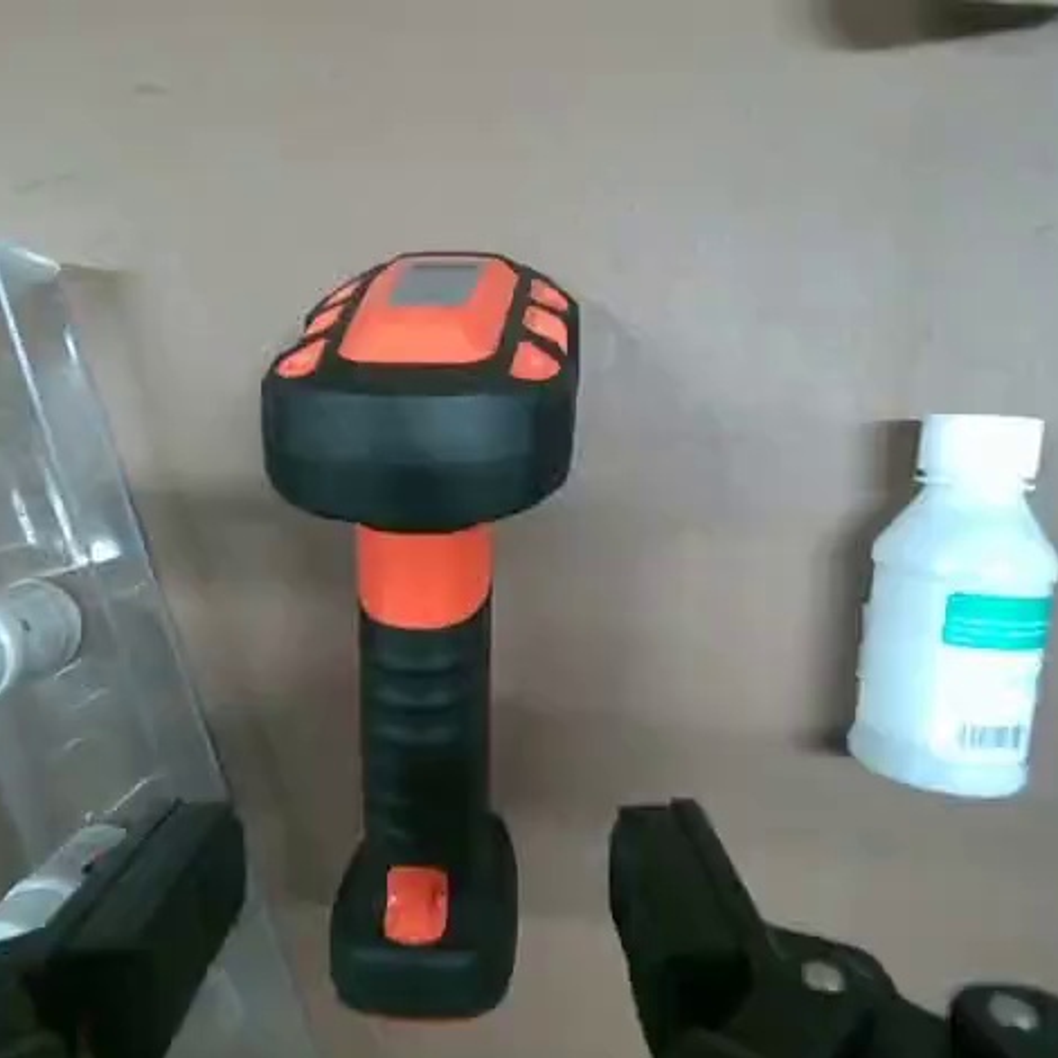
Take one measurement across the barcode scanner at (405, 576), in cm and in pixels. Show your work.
Real size ≈ 19.3 cm
Opposite edges: (373, 1012), (429, 254)
Size in pixels = √((429 - 373)² + (1012 - 254)²) = 760 px
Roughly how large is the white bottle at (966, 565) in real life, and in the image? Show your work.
Real size ≈ 9.8 cm
Opposite edges: (935, 788), (987, 418)
Size in pixels = √((987 - 935)² + (788 - 418)²) = 374 px
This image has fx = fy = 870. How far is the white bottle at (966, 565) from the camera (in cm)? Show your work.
Depth = focal length × real size / size in pixels = 870 × 9.8 / 374 = 22.8 cm
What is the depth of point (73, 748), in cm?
28.7
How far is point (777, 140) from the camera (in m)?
0.246
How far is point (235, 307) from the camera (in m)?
0.263
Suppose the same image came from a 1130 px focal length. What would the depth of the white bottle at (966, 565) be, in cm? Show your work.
Depth = focal length × real size / size in pixels = 1130 × 9.8 / 374 = 29.6 cm
